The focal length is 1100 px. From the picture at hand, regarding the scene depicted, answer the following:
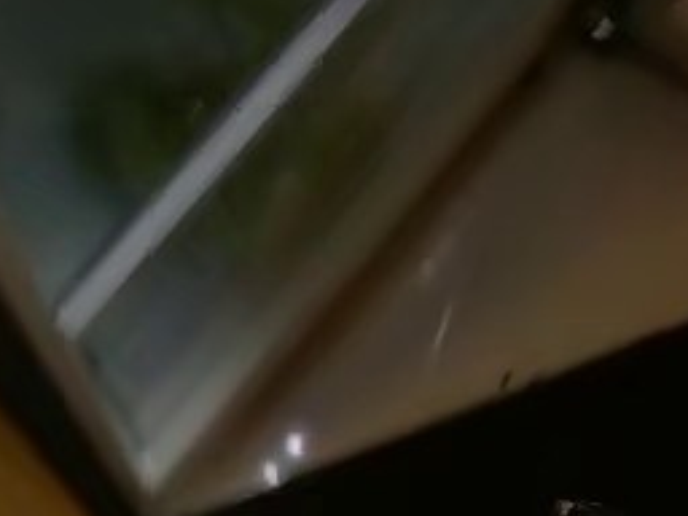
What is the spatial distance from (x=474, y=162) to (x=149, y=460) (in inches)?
14.67

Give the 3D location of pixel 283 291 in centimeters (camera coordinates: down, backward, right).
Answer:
(2.4, -75.8, -4.1)

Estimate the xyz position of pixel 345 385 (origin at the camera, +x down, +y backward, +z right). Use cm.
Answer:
(9.7, -83.0, 0.1)

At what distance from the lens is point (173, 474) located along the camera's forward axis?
2.380ft

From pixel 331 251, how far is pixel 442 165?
0.14 metres

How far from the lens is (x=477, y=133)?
3.001 ft

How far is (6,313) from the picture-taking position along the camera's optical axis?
377 mm

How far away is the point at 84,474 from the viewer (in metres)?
0.58

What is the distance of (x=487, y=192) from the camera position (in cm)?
90.1

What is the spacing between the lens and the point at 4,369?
408 millimetres

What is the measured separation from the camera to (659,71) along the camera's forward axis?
93.1 centimetres

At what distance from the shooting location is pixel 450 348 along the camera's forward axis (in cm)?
84.6

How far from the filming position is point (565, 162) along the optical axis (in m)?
0.92

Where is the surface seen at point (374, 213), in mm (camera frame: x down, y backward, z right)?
(-30, -810, 21)

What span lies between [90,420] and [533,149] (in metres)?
0.52

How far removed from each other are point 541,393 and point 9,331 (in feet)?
1.71
